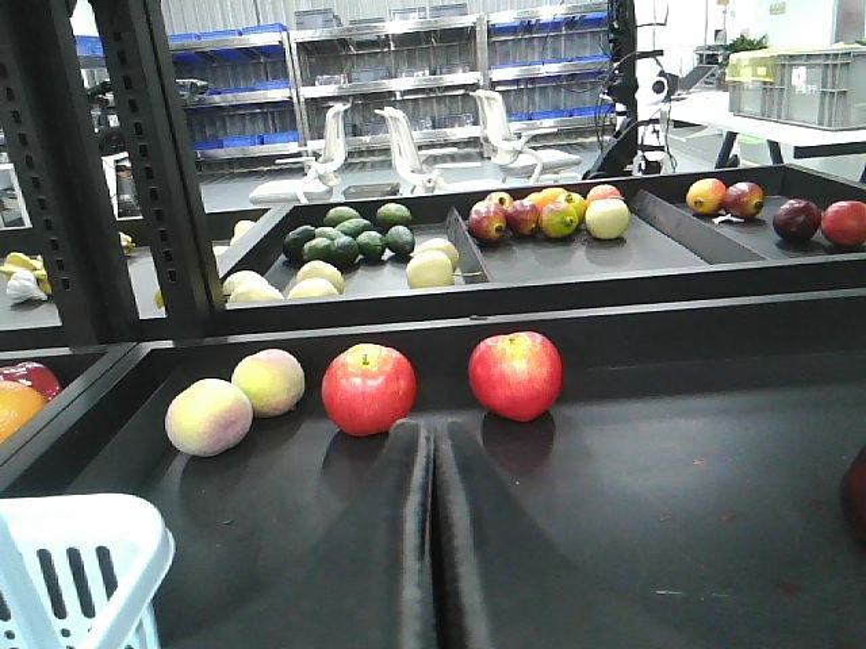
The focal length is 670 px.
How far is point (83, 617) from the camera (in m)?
0.38
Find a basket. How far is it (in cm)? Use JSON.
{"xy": [85, 560], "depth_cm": 37.0}
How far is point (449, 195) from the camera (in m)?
1.56
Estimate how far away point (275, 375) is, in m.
0.74
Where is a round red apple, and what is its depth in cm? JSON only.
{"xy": [843, 219], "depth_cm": 112.0}
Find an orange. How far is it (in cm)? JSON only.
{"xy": [22, 402], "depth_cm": 69.3}
